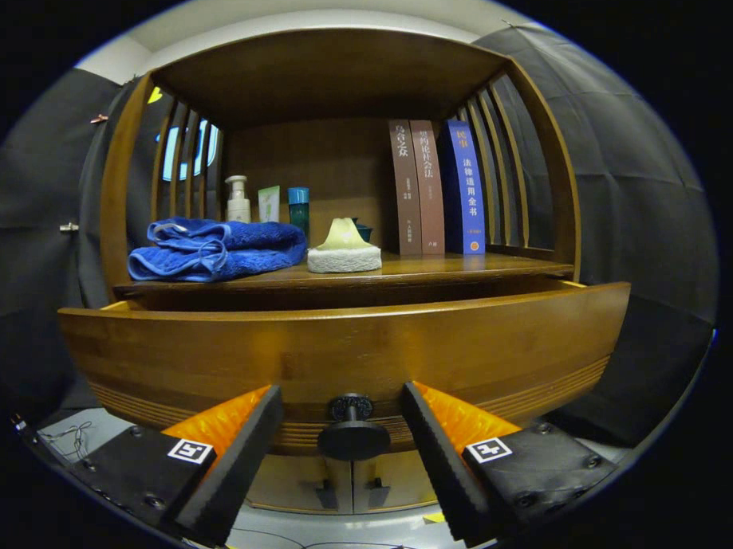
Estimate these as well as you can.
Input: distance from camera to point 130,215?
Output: About 67.3 cm.
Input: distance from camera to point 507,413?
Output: About 14.8 cm.
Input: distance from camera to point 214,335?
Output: About 12.3 cm.
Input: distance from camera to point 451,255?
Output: About 37.9 cm.
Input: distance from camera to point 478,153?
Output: About 40.6 cm.
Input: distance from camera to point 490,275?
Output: About 22.1 cm.
